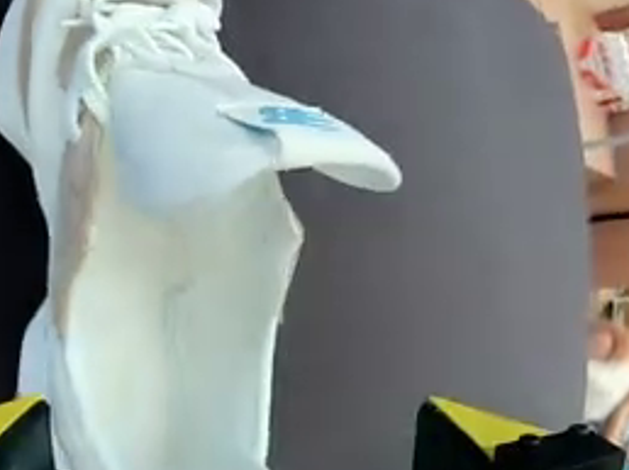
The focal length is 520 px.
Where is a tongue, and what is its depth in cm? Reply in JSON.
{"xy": [193, 137], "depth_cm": 11.7}
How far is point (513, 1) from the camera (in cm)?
61.7
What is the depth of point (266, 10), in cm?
33.4
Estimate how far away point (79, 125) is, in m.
0.152
